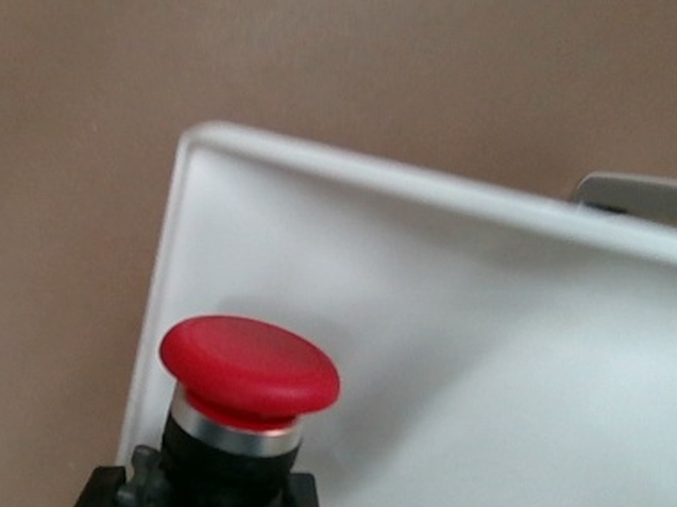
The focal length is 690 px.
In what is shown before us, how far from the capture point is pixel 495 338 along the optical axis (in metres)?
0.178

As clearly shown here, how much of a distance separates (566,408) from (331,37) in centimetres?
20.1

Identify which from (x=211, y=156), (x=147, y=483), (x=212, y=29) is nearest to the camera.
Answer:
(x=147, y=483)

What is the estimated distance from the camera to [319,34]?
31.5cm

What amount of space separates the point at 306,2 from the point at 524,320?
19.6cm

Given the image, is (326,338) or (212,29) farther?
(212,29)

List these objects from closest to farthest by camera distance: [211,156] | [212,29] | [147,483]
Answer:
[147,483], [211,156], [212,29]

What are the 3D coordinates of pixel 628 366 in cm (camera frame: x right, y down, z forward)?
(7.3, 2.9, 18.2)

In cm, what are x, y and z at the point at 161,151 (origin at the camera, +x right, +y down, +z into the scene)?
(-8.4, -4.9, 31.9)

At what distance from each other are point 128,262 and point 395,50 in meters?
0.162

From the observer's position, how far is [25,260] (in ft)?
1.064

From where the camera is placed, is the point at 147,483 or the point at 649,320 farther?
the point at 649,320

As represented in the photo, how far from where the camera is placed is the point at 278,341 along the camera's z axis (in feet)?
0.490

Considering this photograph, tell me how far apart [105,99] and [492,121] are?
18.1 cm

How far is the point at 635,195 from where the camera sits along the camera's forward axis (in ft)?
0.939

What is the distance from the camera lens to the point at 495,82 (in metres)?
0.325

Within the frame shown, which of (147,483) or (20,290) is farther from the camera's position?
(20,290)

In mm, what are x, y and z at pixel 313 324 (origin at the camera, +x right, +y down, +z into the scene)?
(-7, 18, 175)

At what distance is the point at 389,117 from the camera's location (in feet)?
1.065

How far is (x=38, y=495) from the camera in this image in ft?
1.148

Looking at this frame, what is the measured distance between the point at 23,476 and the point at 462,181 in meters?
0.274

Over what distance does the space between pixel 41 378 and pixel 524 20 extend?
291 mm

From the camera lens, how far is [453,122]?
12.87 inches
